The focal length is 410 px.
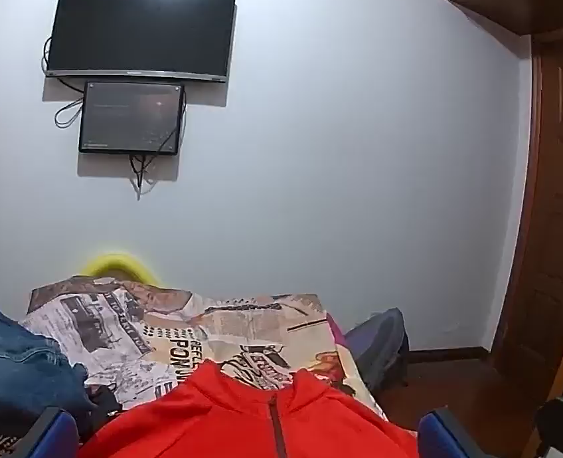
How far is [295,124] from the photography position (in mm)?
1687

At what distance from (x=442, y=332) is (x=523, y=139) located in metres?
1.243

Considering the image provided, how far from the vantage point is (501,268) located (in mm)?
2191

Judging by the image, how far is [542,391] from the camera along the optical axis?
1.727m

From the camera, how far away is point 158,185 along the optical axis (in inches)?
61.55

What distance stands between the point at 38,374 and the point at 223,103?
135.2 cm

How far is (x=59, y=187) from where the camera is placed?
143.9cm

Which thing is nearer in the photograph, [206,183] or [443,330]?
[206,183]

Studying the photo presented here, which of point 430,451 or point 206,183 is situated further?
point 206,183

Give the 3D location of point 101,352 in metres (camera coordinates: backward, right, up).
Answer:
(-0.709, -0.348, -0.231)

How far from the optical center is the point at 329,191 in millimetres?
1783

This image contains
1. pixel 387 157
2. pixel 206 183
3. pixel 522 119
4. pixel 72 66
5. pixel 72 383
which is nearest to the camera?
pixel 72 383

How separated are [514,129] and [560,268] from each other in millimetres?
831

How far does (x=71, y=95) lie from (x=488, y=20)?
7.116ft

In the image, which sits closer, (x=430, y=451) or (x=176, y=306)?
(x=430, y=451)

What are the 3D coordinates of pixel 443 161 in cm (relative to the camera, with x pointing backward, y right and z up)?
(-194.6, 81.5, 36.0)

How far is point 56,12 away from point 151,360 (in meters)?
1.383

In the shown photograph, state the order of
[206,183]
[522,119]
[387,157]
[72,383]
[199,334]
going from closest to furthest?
[72,383]
[199,334]
[206,183]
[387,157]
[522,119]

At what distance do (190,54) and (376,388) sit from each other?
5.111 ft

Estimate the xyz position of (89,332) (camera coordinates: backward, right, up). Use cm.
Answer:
(-74.3, -38.7, -19.9)

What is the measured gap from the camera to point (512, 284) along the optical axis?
2.107 metres

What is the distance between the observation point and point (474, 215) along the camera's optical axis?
2.068m

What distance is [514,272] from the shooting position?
82.52 inches
